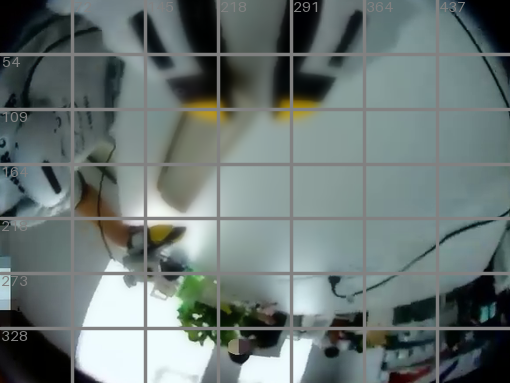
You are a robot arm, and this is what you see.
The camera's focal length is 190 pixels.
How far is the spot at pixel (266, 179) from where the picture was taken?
Approximately 24.4 centimeters.

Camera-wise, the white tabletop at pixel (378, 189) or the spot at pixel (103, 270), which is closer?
The white tabletop at pixel (378, 189).

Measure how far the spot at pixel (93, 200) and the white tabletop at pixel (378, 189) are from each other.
Approximately 55.5 centimeters.

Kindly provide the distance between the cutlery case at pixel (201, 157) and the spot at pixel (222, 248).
Approximately 31.5 centimeters.

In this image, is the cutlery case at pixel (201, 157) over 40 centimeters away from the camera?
No.

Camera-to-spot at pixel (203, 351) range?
Approximately 182.1 centimeters.

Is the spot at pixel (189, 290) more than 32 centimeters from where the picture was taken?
Yes.

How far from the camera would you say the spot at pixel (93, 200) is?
Approximately 31.2 centimeters.

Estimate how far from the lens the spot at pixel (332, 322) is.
Approximately 189.1 centimeters.

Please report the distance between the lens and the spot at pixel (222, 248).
Approximately 46.6 centimeters.

